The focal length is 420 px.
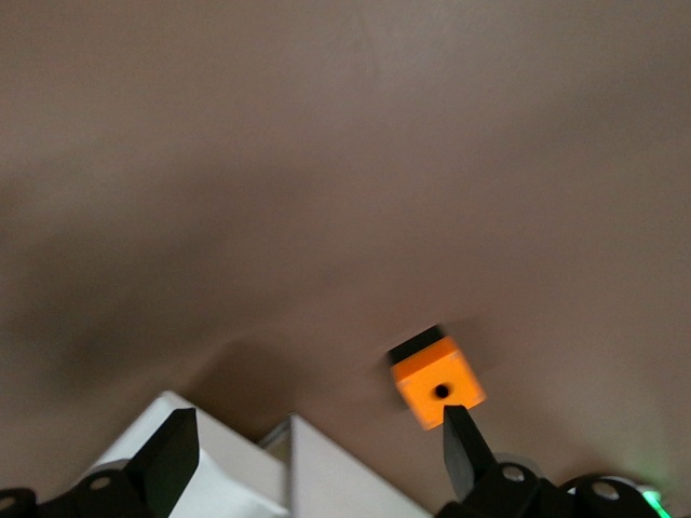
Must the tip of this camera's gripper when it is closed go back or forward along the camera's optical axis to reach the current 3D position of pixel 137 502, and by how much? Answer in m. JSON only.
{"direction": "back", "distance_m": 0.069}

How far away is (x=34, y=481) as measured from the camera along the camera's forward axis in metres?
0.515

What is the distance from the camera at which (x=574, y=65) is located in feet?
1.375

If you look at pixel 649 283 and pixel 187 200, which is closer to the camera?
pixel 187 200

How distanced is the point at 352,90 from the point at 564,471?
0.601 m

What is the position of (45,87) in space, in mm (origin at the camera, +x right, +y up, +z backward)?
(-278, 159, -381)

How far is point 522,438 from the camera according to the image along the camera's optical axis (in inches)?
22.67

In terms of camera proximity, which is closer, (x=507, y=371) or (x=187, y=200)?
(x=187, y=200)

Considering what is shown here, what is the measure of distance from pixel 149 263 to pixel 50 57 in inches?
8.16

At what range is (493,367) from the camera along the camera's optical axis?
531 mm

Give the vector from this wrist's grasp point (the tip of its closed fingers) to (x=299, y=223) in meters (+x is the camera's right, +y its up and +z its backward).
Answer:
(-0.041, 0.099, -0.282)

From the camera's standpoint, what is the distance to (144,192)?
1.379 feet

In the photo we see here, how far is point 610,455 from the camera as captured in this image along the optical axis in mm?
604

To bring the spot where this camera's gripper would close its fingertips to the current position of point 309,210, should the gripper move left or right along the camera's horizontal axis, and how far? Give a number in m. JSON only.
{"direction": "left", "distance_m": 0.030}

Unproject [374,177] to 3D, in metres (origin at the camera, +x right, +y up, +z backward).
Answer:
(0.027, 0.087, -0.437)

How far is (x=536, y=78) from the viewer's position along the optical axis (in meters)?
0.420

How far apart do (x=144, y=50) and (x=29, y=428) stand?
17.74 inches

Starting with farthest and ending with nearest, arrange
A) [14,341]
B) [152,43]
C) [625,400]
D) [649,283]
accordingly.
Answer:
[625,400]
[649,283]
[14,341]
[152,43]

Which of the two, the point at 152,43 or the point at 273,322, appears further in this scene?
the point at 273,322

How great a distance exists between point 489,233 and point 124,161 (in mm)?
390

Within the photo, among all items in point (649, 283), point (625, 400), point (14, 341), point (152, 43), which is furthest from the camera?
point (625, 400)

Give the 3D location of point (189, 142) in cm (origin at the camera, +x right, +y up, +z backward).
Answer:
(-15.6, 11.6, -40.9)

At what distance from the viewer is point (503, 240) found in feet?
1.556

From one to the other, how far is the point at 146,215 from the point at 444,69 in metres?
0.334

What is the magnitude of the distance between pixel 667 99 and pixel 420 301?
340 mm

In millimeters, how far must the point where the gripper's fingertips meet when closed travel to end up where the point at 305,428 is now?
375

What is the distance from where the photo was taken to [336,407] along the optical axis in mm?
526
